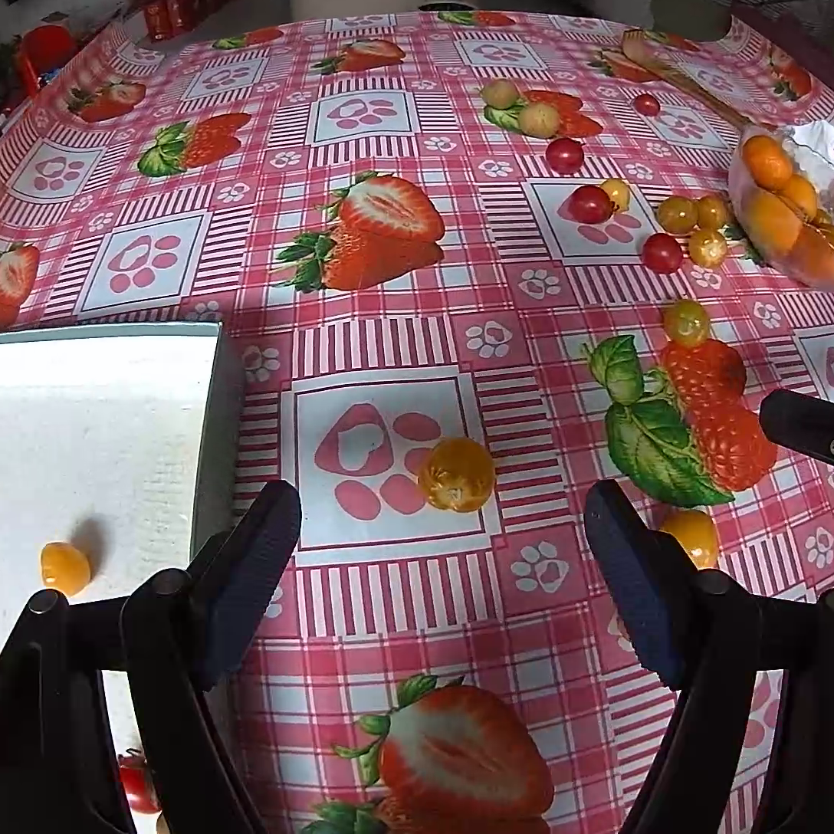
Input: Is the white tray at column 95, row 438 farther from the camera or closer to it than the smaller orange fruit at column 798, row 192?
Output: Closer.
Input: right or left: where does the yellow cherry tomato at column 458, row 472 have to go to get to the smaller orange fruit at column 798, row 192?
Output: Right.
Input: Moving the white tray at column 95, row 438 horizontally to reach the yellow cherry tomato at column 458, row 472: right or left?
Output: Right.
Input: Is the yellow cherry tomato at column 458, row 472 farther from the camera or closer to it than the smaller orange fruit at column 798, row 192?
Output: Closer.
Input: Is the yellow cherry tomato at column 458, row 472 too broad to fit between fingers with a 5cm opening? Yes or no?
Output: No.
